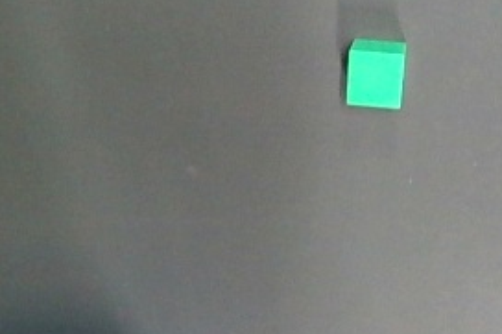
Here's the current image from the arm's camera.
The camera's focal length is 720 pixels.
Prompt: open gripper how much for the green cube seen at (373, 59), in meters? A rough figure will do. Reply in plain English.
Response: The real width of the green cube seen at (373, 59) is roughly 0.03 meters.

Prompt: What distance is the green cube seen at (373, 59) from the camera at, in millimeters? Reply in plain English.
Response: The range from the camera to the green cube seen at (373, 59) is 445 millimeters.

